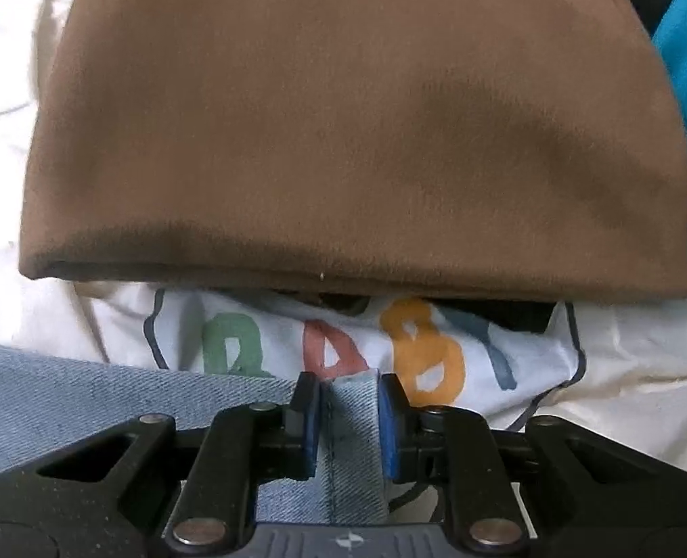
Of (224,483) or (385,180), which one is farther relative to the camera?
(385,180)

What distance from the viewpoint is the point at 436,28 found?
17.5 cm

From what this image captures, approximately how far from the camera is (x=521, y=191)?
177mm

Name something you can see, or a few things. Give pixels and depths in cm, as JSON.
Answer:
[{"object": "folded brown garment", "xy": [357, 78], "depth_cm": 16.4}, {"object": "denim garment", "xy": [354, 437], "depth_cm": 14.0}]

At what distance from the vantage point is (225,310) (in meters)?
0.180

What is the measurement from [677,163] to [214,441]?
0.746 feet

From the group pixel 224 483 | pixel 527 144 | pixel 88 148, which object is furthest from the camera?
pixel 527 144

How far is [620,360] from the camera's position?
205 mm

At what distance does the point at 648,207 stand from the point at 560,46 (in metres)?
0.082

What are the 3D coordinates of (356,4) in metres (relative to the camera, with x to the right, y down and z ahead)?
(0.004, -0.103, 0.169)

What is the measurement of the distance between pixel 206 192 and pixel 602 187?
0.153 meters

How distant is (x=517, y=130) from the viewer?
0.177 metres

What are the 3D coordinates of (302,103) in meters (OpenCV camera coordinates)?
(-0.014, -0.057, 0.159)

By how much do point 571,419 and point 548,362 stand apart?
2.7 cm

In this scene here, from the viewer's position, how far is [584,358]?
20.3 cm

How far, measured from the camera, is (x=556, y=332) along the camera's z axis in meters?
0.207

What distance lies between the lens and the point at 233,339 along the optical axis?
177 mm

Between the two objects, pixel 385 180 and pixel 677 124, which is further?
pixel 677 124
